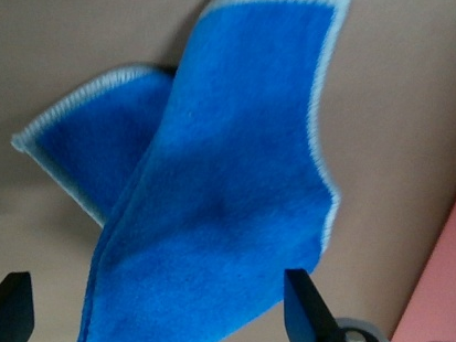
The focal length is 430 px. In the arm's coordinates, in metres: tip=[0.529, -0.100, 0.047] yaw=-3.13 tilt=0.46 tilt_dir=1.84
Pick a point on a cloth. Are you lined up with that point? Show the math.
Cloth: at (219, 196)
Where the gripper would land: (158, 264)
Gap right in the image ≈ 0.028 m
Gap up in the image ≈ 0.015 m
Image right, in the arm's axes = (cos(yaw), sin(yaw)) = (cos(-3.13), sin(-3.13)) = (-1.000, -0.012)
Image up, in the arm's axes = (-sin(yaw), cos(yaw)) = (0.012, -1.000)
Move = gap right * image right + gap up * image up = 0.028 * (-1.000, -0.012) + 0.015 * (0.012, -1.000) = (-0.028, -0.015) m
Target = tip + move = (0.529, -0.100) + (-0.028, -0.015) = (0.501, -0.115) m
Length of the move = sqrt((-0.028)^2 + (-0.015)^2) = 0.032 m
Lined up (within 0.02 m)? 0.032 >= 0.02, so no
